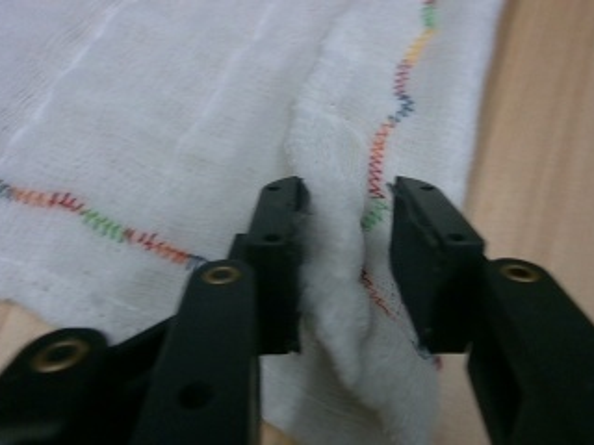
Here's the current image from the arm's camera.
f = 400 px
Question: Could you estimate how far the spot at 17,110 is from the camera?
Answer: 13.7 centimetres.

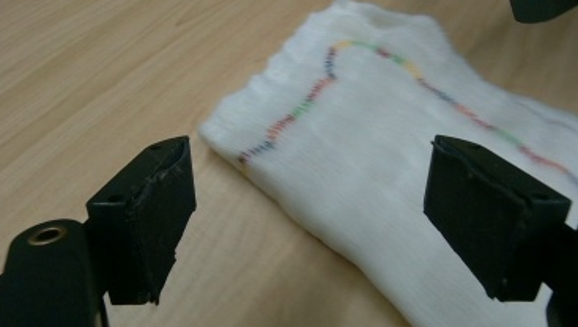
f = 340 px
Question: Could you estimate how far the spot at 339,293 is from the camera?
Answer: 14.0 centimetres.

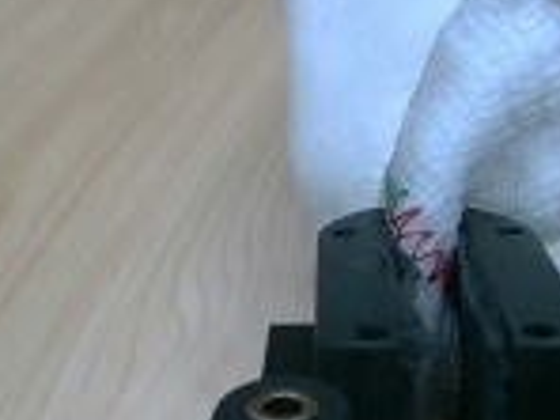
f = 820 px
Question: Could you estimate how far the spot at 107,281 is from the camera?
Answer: 23.7 centimetres.

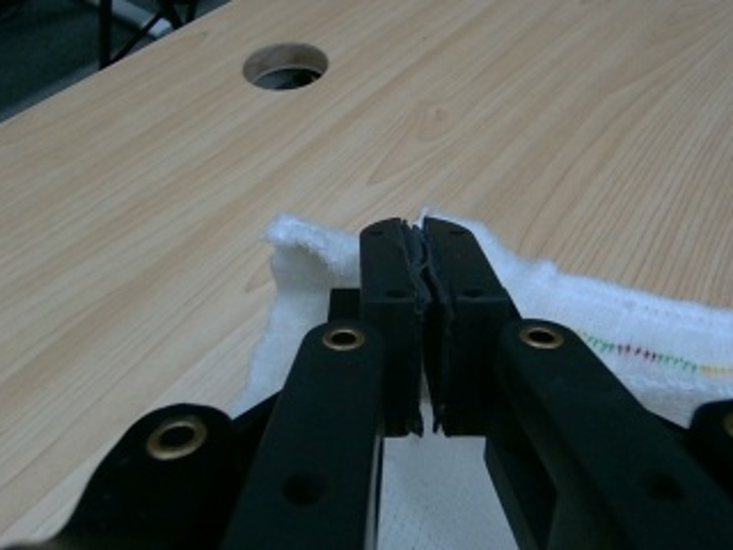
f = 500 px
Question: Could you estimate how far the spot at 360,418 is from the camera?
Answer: 6.1 centimetres.

